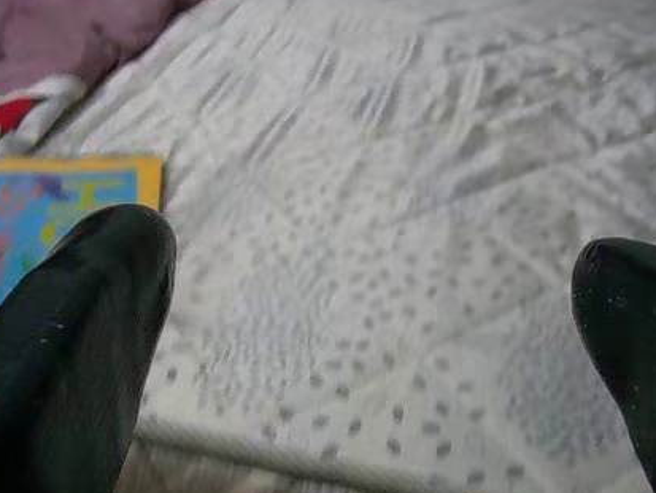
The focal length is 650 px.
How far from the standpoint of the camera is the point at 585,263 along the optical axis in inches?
3.98

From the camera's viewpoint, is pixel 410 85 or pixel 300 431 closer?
pixel 300 431

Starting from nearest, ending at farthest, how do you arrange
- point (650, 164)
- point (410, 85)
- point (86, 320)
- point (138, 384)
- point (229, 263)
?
point (86, 320), point (138, 384), point (229, 263), point (650, 164), point (410, 85)

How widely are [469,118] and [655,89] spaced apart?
0.650ft

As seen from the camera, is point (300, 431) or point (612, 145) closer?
point (300, 431)

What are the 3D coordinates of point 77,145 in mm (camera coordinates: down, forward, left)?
(-82, 524, 204)

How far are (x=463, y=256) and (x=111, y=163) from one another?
0.885 feet

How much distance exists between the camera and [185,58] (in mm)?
658

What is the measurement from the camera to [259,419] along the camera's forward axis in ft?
1.048

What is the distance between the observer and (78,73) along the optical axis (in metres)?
0.574

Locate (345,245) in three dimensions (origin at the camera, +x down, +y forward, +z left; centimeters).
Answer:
(-0.1, 42.1, -1.1)

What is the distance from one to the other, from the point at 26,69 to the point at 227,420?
40.6 cm

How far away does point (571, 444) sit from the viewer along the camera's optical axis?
0.304 metres

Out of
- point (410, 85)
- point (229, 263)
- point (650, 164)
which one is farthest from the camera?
point (410, 85)

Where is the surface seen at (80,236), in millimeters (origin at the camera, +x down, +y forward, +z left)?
(-1, 86, 33)

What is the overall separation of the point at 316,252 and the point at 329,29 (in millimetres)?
393

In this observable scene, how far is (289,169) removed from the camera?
1.623 ft

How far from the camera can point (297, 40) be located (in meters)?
0.695

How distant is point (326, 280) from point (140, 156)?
0.653 ft

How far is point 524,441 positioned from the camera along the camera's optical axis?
30.6 cm

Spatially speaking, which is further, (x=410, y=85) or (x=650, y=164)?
(x=410, y=85)

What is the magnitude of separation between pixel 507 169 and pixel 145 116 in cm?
31.1

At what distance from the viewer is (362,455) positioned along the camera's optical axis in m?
0.303
